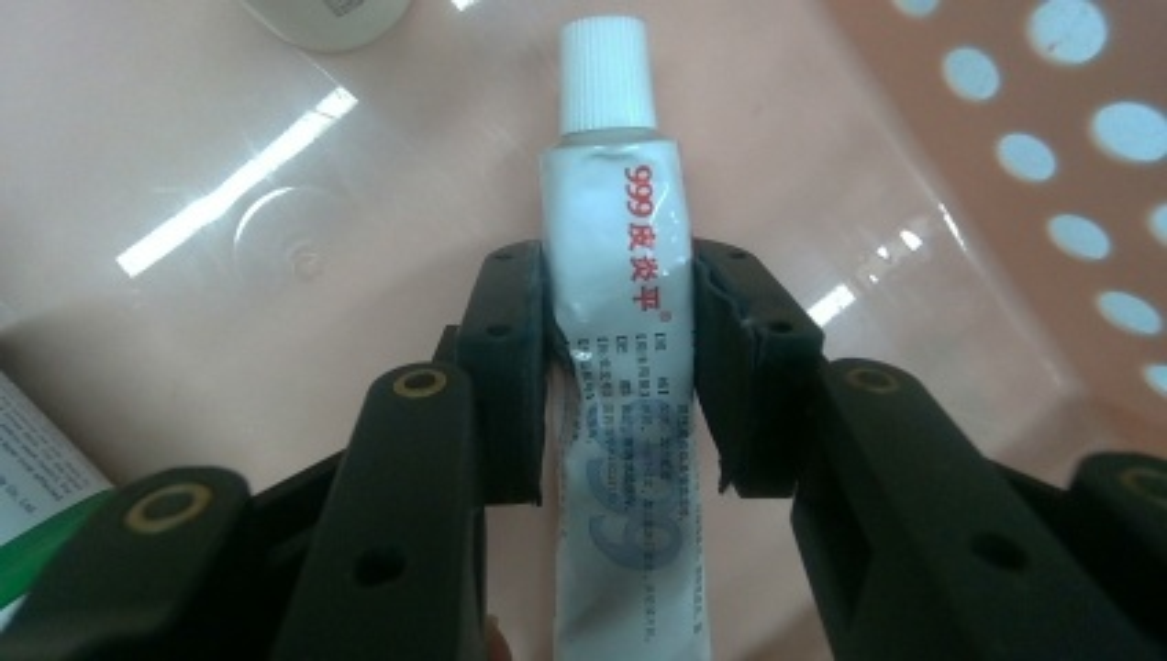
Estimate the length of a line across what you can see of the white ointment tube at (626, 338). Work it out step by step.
True span ~ 2.0 cm
Edge pixels: (557, 341), (691, 337)
Apparent span = sqrt((691 - 557)**2 + (341 - 337)**2) = 134 px
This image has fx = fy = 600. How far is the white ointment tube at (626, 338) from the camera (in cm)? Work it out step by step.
Depth = focal length * true span / apparent span = 600 * 2.0 / 134 = 9.0 cm
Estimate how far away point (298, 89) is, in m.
0.101
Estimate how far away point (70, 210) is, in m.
0.102
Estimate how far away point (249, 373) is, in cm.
10.7
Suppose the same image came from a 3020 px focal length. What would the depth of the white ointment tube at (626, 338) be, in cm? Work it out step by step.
Depth = focal length * true span / apparent span = 3020 * 2.0 / 134 = 45.1 cm
